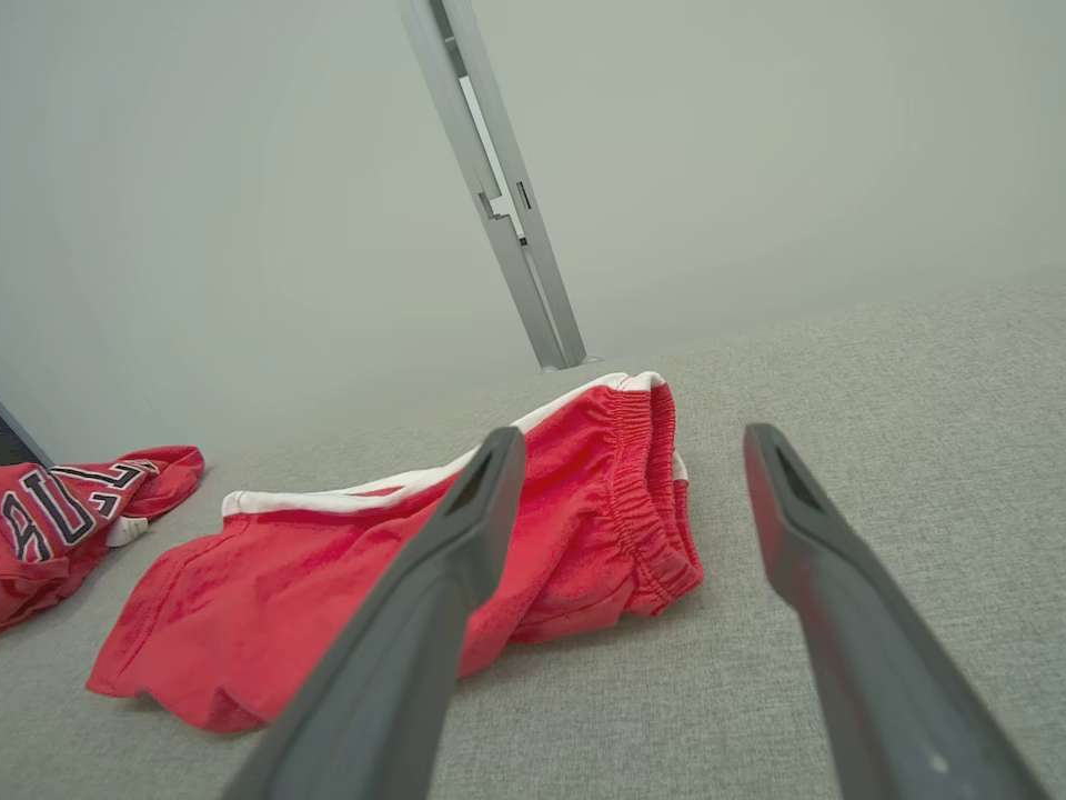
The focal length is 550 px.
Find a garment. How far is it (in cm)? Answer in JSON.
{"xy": [33, 518], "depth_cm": 37.3}
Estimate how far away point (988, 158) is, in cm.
66.5
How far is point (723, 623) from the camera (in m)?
0.22
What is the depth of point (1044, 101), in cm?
63.1
